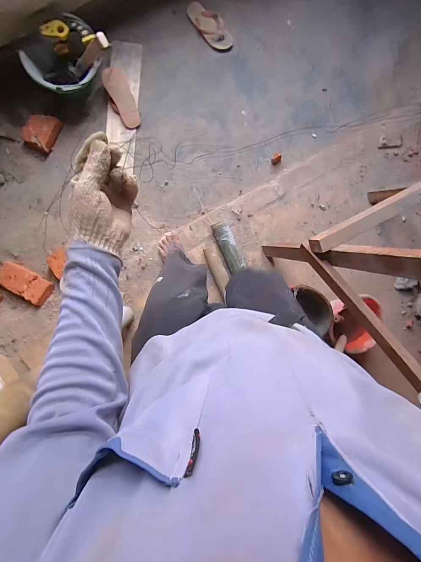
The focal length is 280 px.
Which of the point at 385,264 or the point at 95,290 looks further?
the point at 385,264

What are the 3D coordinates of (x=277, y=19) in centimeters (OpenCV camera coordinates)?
(29.6, -115.0, 125.4)

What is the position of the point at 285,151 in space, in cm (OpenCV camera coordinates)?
(33.8, -58.5, 128.8)

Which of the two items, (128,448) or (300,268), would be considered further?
(300,268)

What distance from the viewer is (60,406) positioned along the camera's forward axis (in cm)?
28.9

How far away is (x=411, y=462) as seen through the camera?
6.36 inches

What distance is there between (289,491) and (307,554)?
0.03 metres

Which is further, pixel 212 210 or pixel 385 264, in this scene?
pixel 212 210

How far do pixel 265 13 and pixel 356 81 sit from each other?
502mm

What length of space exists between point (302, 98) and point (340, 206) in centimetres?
52.0

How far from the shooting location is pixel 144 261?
3.977ft

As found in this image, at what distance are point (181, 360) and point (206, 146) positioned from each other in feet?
3.83

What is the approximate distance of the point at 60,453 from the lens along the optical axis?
271 millimetres

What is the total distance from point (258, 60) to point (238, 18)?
0.19 metres

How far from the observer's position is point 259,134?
4.150ft

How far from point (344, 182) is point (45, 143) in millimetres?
1255

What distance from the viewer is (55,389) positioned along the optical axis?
0.978 feet

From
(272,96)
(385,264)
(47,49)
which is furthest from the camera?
(272,96)

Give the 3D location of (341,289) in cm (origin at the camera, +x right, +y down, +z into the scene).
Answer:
(37.7, 2.5, 82.0)

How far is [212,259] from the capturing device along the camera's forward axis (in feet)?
3.86

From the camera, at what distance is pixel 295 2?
4.179 feet

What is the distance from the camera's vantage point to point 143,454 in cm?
17.1

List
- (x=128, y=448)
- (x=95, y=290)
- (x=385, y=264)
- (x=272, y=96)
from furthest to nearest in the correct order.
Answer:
1. (x=272, y=96)
2. (x=385, y=264)
3. (x=95, y=290)
4. (x=128, y=448)
